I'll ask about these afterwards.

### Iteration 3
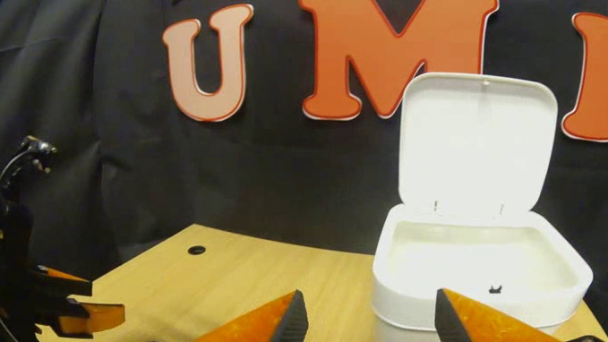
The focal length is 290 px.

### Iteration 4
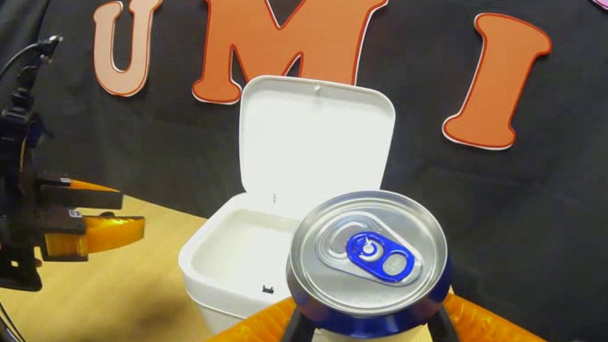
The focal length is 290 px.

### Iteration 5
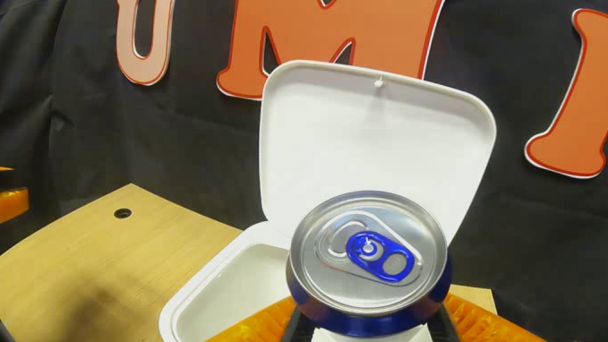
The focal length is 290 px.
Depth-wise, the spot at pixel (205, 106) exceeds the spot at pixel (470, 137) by 316 mm.
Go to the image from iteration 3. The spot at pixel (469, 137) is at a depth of 286 mm.
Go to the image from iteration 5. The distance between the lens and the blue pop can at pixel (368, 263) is 83 mm.
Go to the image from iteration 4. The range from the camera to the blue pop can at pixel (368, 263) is 84 mm.
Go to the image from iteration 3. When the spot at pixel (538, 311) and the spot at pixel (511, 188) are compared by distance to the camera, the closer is the spot at pixel (538, 311).
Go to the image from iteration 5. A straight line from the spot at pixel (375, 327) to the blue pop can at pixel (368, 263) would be 24 mm long.
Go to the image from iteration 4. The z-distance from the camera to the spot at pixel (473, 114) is 436 mm.
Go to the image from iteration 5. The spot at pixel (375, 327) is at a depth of 76 mm.
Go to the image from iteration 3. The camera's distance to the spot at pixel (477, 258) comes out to 293 mm.
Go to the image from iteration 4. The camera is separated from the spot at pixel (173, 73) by 535 mm.
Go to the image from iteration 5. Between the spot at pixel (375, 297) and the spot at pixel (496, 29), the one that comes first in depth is the spot at pixel (375, 297).
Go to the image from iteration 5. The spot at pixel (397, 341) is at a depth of 95 mm.
